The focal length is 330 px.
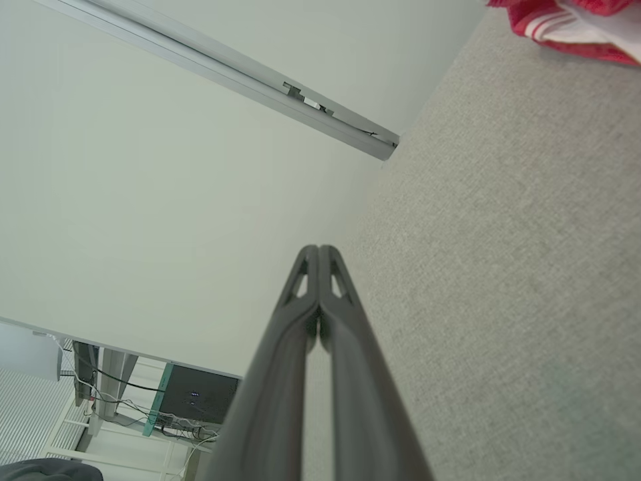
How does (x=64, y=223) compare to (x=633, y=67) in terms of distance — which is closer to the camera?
(x=633, y=67)

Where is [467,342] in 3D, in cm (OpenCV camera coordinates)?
(8.3, 5.7, 18.4)

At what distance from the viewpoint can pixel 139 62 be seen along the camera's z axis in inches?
22.93

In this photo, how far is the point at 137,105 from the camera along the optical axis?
2.059 ft

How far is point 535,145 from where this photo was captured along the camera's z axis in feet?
0.605

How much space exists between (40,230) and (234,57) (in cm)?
66.3

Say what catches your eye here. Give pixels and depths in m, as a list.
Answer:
- garment [625, 33]: 0.131 m

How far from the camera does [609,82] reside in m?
0.153

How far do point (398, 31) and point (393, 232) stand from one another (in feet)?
1.443

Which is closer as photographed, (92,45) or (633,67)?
(633,67)

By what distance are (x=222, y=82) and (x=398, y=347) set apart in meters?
0.574

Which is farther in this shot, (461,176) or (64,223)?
(64,223)

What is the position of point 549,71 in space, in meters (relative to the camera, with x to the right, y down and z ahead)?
(0.139, -0.103, 0.193)

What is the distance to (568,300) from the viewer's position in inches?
5.58

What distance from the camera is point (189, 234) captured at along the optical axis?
0.821m

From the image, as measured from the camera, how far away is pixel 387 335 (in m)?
0.252

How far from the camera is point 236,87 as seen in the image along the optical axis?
0.609m

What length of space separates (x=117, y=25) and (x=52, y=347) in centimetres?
111.3
